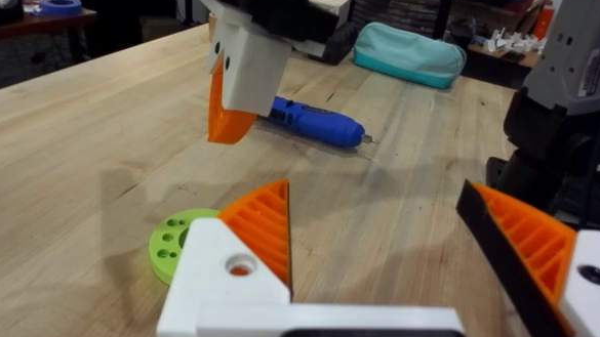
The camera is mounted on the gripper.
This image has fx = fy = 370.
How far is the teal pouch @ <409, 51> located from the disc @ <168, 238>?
67.6 cm
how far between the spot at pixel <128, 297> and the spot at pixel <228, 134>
16.1 cm
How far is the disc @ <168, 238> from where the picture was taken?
34.1 cm
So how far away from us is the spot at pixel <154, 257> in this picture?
31.5 cm
